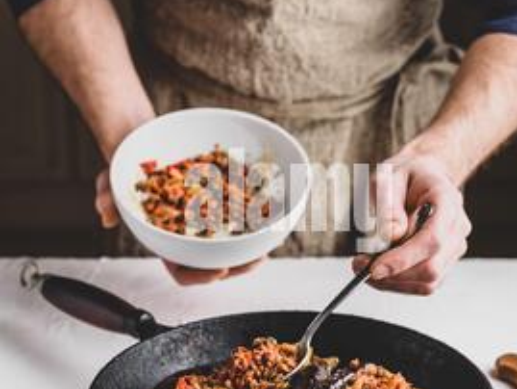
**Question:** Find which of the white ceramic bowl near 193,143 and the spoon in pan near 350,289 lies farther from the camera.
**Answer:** The white ceramic bowl

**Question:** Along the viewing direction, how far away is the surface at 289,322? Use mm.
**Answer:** 1182 mm

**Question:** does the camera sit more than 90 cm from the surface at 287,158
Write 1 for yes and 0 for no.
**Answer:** 1

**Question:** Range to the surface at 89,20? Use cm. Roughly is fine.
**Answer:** 147 cm

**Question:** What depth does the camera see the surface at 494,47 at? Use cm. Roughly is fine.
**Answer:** 141 cm

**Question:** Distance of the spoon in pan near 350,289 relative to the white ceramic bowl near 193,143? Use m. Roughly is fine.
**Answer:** 0.26 m

